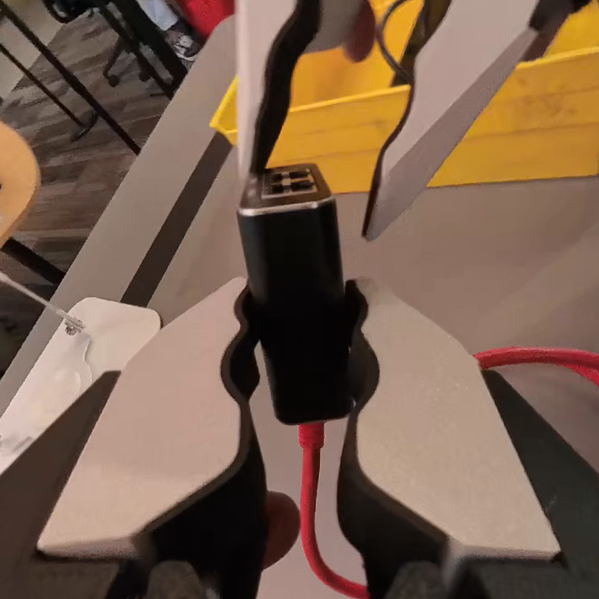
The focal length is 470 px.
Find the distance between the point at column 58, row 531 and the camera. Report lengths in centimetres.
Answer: 6.2cm
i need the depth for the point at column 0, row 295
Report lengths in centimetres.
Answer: 232.4cm
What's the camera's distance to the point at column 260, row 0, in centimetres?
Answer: 12.8cm
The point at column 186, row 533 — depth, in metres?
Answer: 0.064m
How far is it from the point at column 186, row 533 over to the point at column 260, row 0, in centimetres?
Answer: 12.8cm
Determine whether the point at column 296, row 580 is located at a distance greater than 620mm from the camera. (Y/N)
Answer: N
